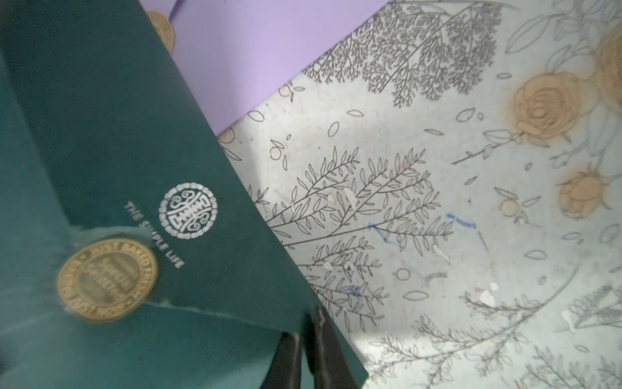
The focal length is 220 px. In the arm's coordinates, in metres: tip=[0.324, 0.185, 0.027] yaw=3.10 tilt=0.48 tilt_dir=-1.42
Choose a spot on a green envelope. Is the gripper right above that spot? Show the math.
Green envelope: pixel (107, 136)
Where the gripper would land: (310, 314)
Offset right in the image ≈ -0.074 m
Offset up in the image ≈ 0.071 m
Image right, in the arm's axes = (cos(yaw), sin(yaw)) = (cos(3.10), sin(3.10)) = (-0.999, 0.042)
Image up, in the arm's axes = (-sin(yaw), cos(yaw)) = (-0.042, -0.999)
Move = offset right × image right + offset up × image up = -0.074 × (-0.999, 0.042) + 0.071 × (-0.042, -0.999) = (0.071, -0.074) m
Goal = tip + move = (0.324, 0.185) + (0.071, -0.074) = (0.395, 0.111) m
Distance to move = √(0.071² + (-0.074)²) = 0.103 m
Lined up (within 0.02 m)? 0.103 ≥ 0.02, so no
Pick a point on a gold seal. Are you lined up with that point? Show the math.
Gold seal: pixel (107, 277)
Where the gripper would land: (310, 314)
Offset right in the image ≈ -0.060 m
Offset up in the image ≈ 0.027 m
Image right, in the arm's axes = (cos(yaw), sin(yaw)) = (cos(3.10), sin(3.10)) = (-0.999, 0.042)
Image up, in the arm's axes = (-sin(yaw), cos(yaw)) = (-0.042, -0.999)
Move = offset right × image right + offset up × image up = -0.060 × (-0.999, 0.042) + 0.027 × (-0.042, -0.999) = (0.059, -0.029) m
Goal = tip + move = (0.324, 0.185) + (0.059, -0.029) = (0.383, 0.156) m
Distance to move = √(0.059² + (-0.029)²) = 0.066 m
Lined up (within 0.02 m)? 0.066 ≥ 0.02, so no
